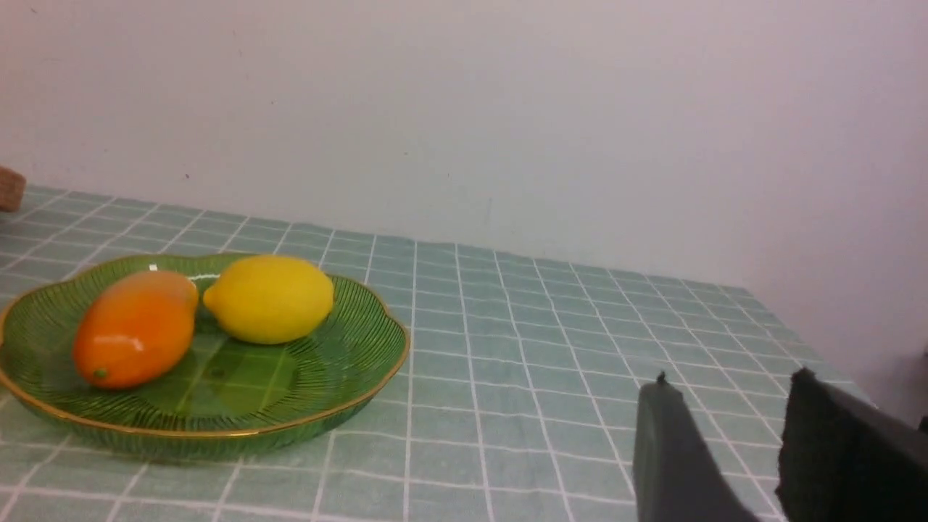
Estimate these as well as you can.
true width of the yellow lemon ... 6.7 cm
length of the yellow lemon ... 9.3 cm
